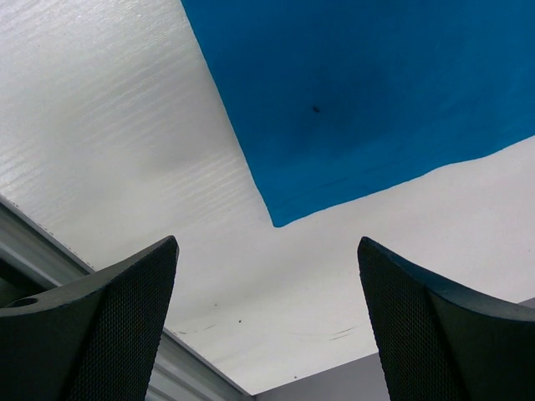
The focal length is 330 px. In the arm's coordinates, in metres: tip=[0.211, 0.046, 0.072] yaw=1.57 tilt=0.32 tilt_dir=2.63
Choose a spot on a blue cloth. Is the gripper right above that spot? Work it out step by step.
Blue cloth: at (352, 96)
Spot straight below the gripper: (254, 176)
Error right in the picture ≈ 0.055 m
Error up in the picture ≈ 0.046 m
Picture right, in the arm's axes = (cos(yaw), sin(yaw)) = (cos(1.57), sin(1.57)) = (0.001, 1.000)
Picture up, in the arm's axes = (-sin(yaw), cos(yaw)) = (-1.000, 0.001)
Move = error right × picture right + error up × picture up = 0.055 × (0.001, 1.000) + 0.046 × (-1.000, 0.001) = (-0.046, 0.055) m
New position = tip + move = (0.211, 0.046) + (-0.046, 0.055) = (0.165, 0.101) m
Distance to move = √((-0.046)² + 0.055²) = 0.072 m
Lined up (within 0.02 m)? 0.072 ≥ 0.02, so no
